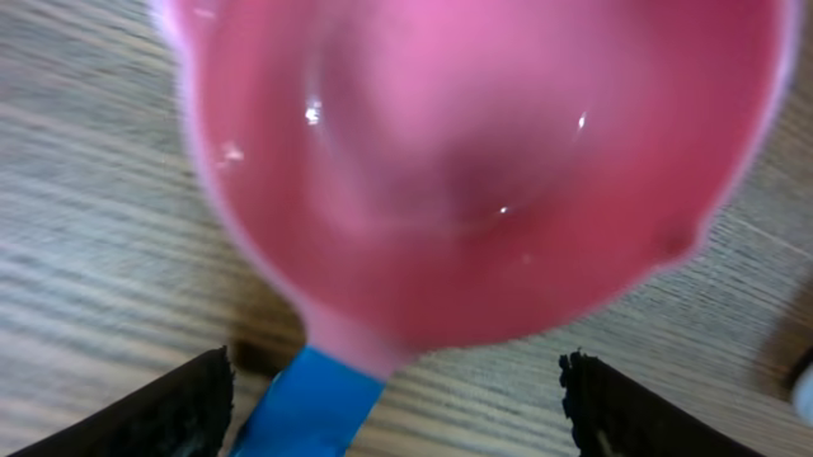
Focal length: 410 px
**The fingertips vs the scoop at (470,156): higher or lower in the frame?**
lower

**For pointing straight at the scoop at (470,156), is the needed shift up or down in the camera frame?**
up

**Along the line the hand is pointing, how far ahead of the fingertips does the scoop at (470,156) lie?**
approx. 15mm

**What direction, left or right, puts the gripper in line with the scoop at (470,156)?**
right

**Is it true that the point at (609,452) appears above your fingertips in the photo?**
no

